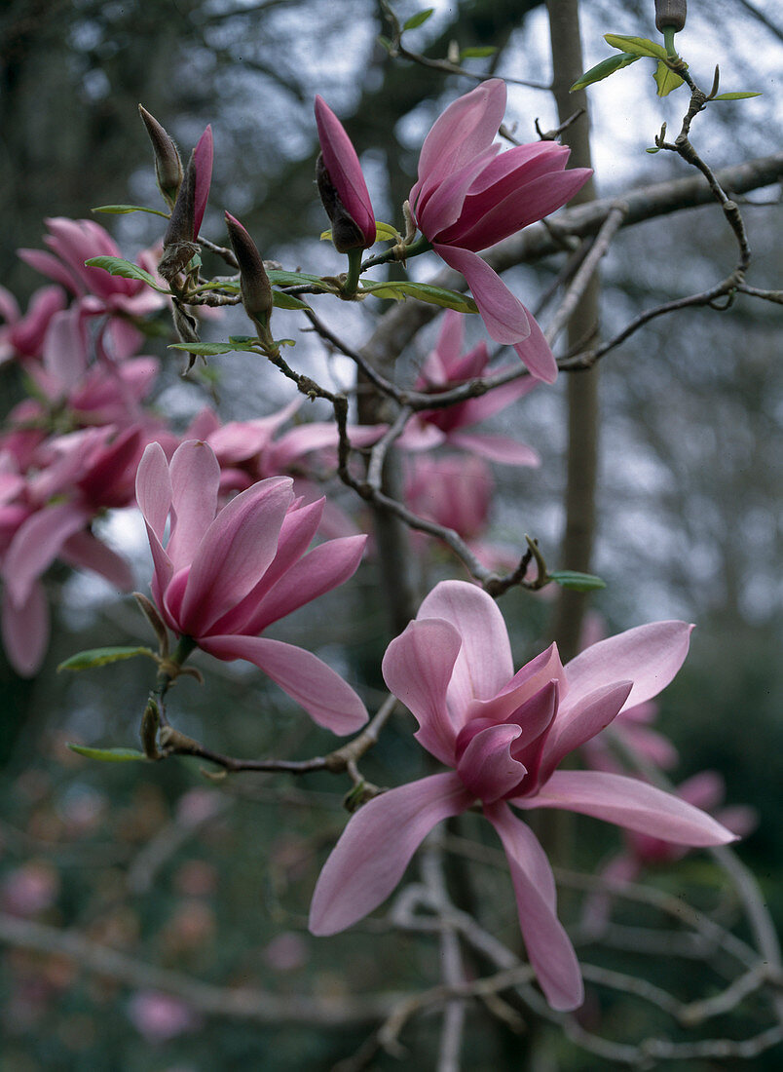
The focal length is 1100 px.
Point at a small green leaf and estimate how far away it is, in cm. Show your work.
Location: (421, 293)
Edges: (362, 285), (475, 304)
Span in pixels = √((475 − 362)² + (304 − 285)²) = 115 px
True span ≈ 4.9 cm
Depth = focal length × true span / span in pixels = 1100 × 4.9 / 115 = 46.9 cm
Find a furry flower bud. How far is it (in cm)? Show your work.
Location: (250, 272)
Edges: (229, 212), (266, 325)
Span in pixels = √((266 − 229)² + (325 − 212)²) = 119 px
True span ≈ 4.7 cm
Depth = focal length × true span / span in pixels = 1100 × 4.7 / 119 = 43.4 cm
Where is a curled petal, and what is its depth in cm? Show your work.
Location: (629, 807)
Edges: (515, 799), (733, 835)
Span in pixels = √((733 − 515)² + (835 − 799)²) = 221 px
True span ≈ 9.1 cm
Depth = focal length × true span / span in pixels = 1100 × 9.1 / 221 = 45.3 cm
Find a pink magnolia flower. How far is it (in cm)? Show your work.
Location: (505, 761)
Edges: (332, 932), (656, 623)
Span in pixels = √((656 − 332)² + (932 − 623)²) = 448 px
True span ≈ 18.2 cm
Depth = focal length × true span / span in pixels = 1100 × 18.2 / 448 = 44.7 cm
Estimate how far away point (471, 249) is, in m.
0.469
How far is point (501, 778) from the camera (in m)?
0.441
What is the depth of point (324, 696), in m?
0.457
